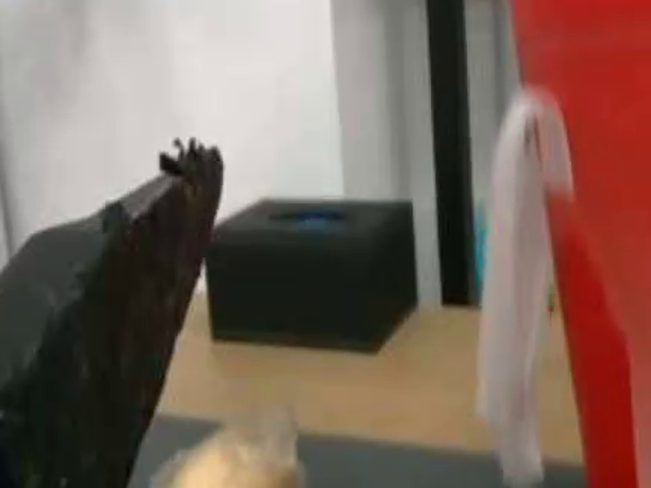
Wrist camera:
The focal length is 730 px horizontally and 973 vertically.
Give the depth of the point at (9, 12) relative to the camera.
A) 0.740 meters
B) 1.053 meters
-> B
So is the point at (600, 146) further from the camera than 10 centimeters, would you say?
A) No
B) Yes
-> B
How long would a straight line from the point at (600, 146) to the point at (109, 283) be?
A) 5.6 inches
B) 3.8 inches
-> A
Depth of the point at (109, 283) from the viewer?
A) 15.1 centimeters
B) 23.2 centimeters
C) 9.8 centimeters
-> C
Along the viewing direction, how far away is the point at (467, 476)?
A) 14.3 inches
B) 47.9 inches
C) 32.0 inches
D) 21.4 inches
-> D
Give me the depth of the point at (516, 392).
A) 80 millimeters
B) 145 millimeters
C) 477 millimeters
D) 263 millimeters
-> D
